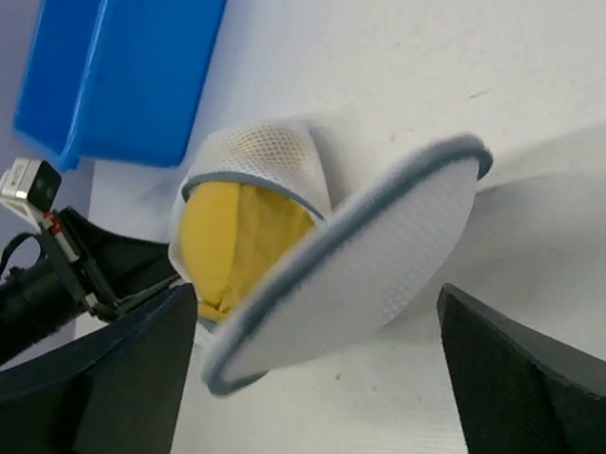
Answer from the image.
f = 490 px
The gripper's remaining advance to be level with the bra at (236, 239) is 10.9 cm.
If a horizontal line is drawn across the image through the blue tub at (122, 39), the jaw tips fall below it.
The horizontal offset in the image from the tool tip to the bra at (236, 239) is 5.0 cm to the left.
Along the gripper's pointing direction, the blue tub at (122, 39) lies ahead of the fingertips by 35.3 cm.
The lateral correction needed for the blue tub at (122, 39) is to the left.
